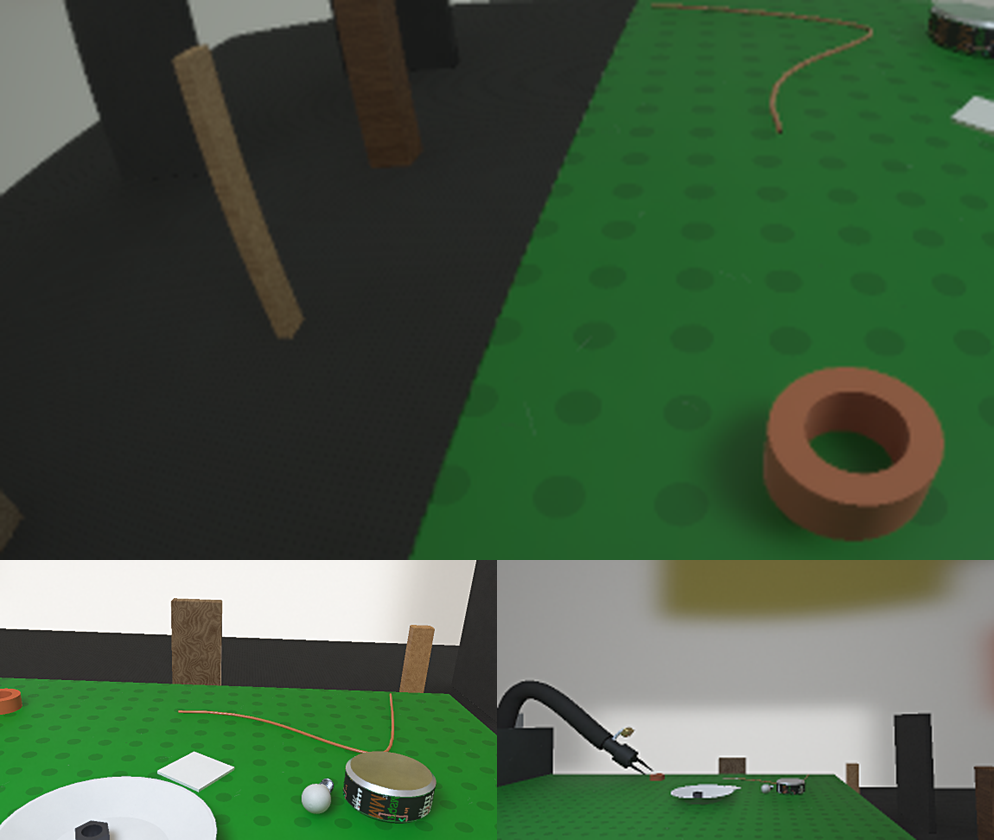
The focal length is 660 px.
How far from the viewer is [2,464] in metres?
1.563

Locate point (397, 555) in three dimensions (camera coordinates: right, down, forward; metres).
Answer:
(-0.209, 0.519, 1.190)

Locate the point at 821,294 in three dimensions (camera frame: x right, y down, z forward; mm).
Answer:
(129, 6, 243)

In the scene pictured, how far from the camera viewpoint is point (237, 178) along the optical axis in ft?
5.079

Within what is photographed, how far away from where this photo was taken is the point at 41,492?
145.6 centimetres

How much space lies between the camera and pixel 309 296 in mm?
1939

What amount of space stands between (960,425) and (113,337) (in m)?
2.304

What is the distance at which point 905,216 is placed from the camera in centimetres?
27.5

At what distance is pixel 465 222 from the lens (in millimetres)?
2125

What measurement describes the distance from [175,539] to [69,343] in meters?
1.092

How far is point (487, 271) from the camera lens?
1.881 m

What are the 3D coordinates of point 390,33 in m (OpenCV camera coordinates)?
(-0.415, -0.886, 2.290)

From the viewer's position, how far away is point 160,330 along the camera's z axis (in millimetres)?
1943

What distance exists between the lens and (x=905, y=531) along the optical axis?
0.504 ft
